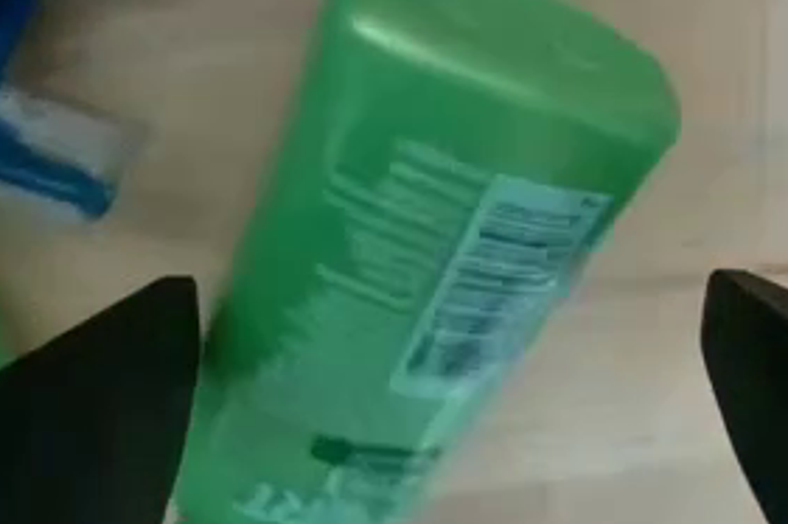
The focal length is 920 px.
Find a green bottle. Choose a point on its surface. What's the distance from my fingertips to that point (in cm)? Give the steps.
Where the fingertips would meet: pixel (475, 325), depth ≈ 10.9 cm
Green bottle: pixel (480, 135), depth ≈ 8.3 cm
Forward = object depth − fingertip depth = 8.3 − 10.9 = -2.6 cm
Right of the fingertips ≈ -0.2 cm
Down from the fingertips ≈ -2.2 cm
Total distance = √(forward² + right² + down²) = √((-2.6)² + (-0.2)² + (-2.2)²) = 3.4 cm
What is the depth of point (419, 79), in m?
0.081
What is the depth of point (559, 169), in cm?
8.5
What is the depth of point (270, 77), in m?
0.110
